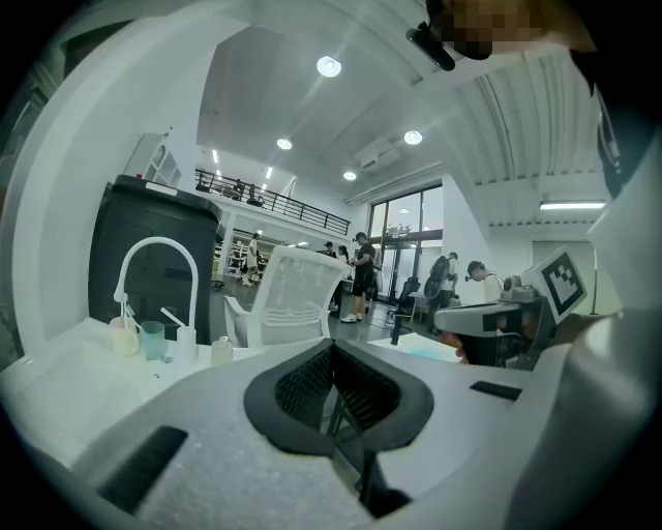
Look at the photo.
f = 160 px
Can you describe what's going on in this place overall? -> This is a wide fisheye view of a bright, high-ceilinged indoor space with white walls, round ceiling lights and an upper level behind a dark railing. Several people stand around in the background near tall windows, while a white mesh-backed chair and a white surface holding cups sit closer to the camera. Part of a dark and grey gripper fills the foreground.
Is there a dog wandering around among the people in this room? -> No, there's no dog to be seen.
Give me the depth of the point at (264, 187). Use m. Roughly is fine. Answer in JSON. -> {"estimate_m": 5.7}
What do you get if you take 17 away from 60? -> Taking 17 away from 60 leaves 43.
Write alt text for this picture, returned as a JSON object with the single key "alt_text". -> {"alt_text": "Fisheye view from a gripper-mounted camera of a bright, open workspace with a white mesh chair, cups beside a curved white spout, and people in the background."}
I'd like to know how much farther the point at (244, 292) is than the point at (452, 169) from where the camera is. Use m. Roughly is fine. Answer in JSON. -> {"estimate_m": 1.9}
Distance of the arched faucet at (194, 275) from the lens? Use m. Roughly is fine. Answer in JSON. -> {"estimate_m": 0.3}
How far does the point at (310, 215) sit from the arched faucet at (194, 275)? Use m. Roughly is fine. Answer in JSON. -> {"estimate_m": 6.4}
